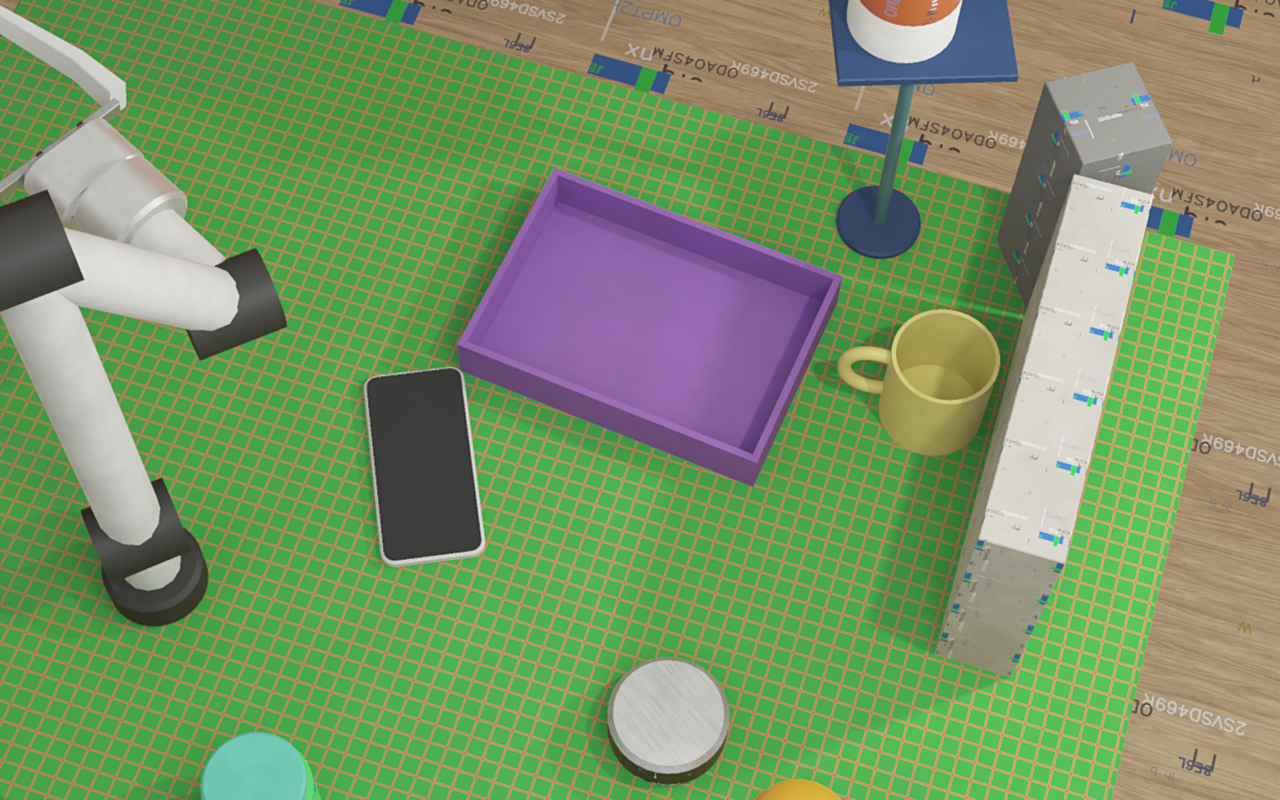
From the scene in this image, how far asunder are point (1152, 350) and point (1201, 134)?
134.0 cm

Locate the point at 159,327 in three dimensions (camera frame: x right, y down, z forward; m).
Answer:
(-0.372, -0.056, 1.691)

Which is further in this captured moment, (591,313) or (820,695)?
(591,313)

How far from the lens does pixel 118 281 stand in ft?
4.174

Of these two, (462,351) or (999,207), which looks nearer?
(462,351)

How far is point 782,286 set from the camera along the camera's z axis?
5.629ft

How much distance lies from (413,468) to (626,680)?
9.41 inches

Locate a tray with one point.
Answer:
[651,325]

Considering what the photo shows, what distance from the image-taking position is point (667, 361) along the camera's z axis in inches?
66.25

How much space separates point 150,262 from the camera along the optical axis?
51.26 inches

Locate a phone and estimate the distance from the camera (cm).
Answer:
(423, 467), 163.0 cm

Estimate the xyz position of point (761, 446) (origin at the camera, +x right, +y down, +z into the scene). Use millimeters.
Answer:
(89, 34, 1607)

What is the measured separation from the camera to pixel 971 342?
5.360 feet

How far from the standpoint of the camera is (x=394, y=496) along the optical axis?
5.310 ft

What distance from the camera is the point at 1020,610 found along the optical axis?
1469 mm

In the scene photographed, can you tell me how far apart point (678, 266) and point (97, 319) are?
45.4 cm

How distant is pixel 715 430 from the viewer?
1656 mm

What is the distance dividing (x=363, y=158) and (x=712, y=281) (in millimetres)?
303

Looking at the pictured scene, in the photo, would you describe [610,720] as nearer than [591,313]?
Yes
